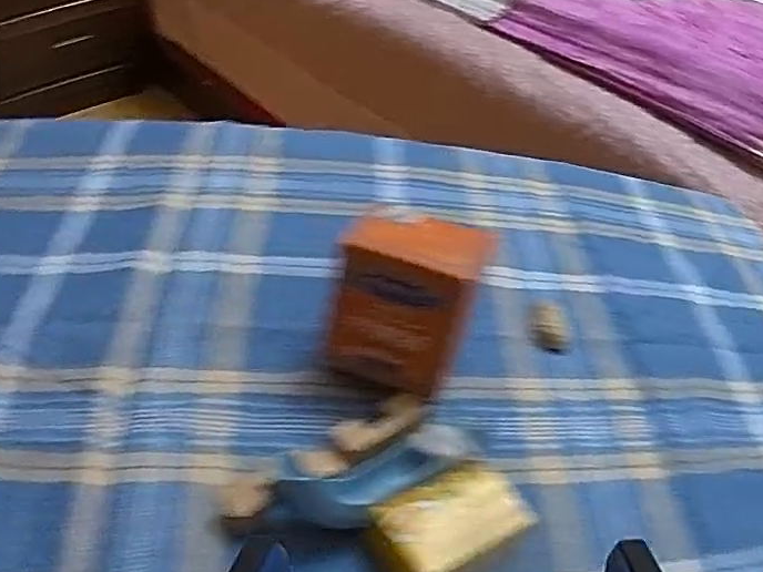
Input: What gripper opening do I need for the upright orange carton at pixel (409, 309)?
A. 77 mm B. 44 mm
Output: B.
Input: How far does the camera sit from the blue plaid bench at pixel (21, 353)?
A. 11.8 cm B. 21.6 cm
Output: B.
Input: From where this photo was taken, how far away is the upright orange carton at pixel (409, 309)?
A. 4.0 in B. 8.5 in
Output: B.
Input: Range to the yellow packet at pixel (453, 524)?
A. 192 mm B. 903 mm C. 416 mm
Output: A.
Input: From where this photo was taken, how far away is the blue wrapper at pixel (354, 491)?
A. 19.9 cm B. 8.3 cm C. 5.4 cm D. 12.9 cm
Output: A.
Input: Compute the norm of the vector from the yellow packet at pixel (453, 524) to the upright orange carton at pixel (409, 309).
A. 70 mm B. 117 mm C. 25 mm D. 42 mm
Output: A.
